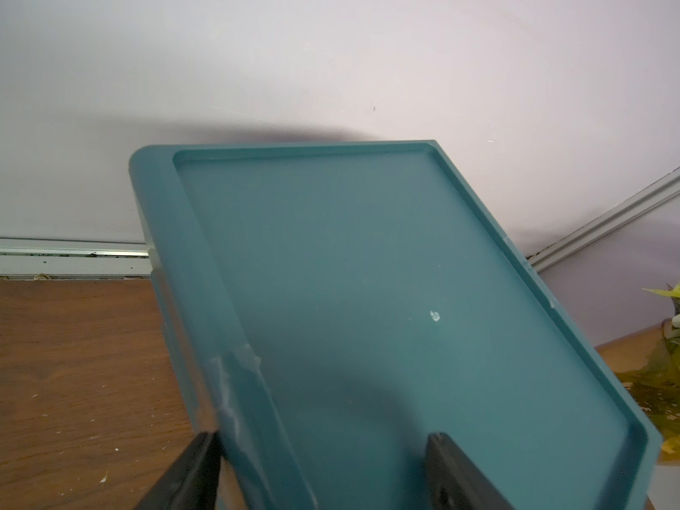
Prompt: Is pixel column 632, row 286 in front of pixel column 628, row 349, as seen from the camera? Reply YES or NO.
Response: NO.

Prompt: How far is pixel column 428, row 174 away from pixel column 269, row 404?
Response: 171 millimetres.

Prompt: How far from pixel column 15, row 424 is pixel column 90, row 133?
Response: 212 millimetres.

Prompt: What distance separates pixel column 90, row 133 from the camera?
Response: 208 millimetres.

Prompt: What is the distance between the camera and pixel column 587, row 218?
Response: 553 millimetres.

